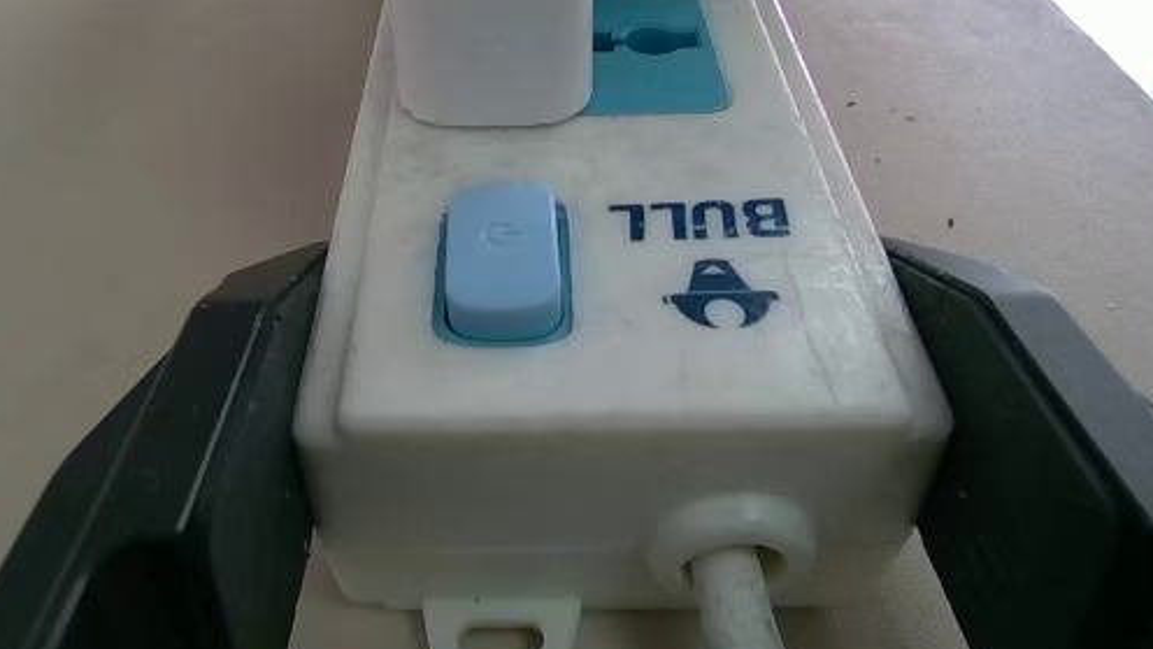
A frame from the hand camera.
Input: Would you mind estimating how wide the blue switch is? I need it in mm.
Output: 12 millimeters
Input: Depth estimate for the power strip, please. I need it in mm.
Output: 84 millimeters
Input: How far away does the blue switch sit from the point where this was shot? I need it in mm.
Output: 87 millimeters
